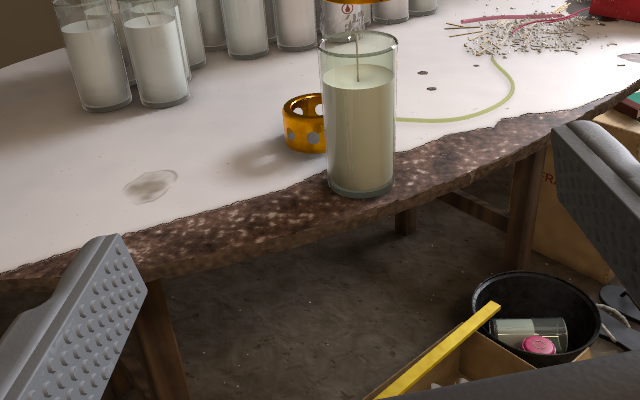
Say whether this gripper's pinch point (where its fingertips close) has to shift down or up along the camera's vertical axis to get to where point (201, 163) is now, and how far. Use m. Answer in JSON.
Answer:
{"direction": "up", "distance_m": 0.049}

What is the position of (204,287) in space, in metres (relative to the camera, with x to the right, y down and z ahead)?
(-0.323, 0.245, 1.656)

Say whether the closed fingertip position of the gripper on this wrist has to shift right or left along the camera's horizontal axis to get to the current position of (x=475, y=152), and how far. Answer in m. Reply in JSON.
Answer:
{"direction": "right", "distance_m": 0.184}

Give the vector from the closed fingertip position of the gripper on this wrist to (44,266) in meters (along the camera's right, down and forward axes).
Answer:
(-0.269, 0.060, 0.417)

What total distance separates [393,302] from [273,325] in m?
0.319

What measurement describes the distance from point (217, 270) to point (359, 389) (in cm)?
59.6

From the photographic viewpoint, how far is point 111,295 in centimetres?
14.3

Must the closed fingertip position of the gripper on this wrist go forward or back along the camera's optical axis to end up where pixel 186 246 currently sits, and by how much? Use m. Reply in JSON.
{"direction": "forward", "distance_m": 0.431}

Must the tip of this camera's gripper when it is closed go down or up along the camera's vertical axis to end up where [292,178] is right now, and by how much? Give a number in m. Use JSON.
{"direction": "up", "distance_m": 0.029}

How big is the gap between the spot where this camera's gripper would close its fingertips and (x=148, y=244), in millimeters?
473

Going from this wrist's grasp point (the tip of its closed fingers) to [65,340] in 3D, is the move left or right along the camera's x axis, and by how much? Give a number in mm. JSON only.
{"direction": "left", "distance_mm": 56}

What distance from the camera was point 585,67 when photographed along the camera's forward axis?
36.51 inches

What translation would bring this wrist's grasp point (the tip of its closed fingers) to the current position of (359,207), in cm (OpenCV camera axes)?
(3.8, 0.4, 47.2)

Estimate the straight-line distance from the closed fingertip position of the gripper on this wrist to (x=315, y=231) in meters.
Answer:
0.450

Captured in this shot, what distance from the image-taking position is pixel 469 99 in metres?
0.848

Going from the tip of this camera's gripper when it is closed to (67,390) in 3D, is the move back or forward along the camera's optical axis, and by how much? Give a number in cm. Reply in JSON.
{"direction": "back", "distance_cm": 3.4}

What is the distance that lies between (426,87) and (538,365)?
2.196 ft

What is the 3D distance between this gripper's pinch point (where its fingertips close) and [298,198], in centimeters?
49.6

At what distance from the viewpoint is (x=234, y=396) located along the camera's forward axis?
1324 mm

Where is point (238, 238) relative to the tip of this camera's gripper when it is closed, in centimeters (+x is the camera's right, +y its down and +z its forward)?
(-8.5, 3.5, 43.7)
